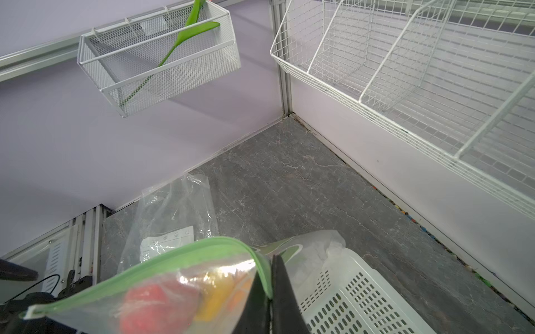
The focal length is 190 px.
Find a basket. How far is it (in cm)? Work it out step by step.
Position in the image: (149, 86)
Endpoints: (144, 15), (177, 94)
Size in the image = √((177 − 144)² + (94 − 15)²) = 86 px
Actual size ≈ 17.8 cm
Depth = focal length × actual size ÷ size in the image = 190 × 17.8 ÷ 86 = 39.3 cm
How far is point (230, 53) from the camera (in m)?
0.40
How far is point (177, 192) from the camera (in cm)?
58.9
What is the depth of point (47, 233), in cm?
57.0
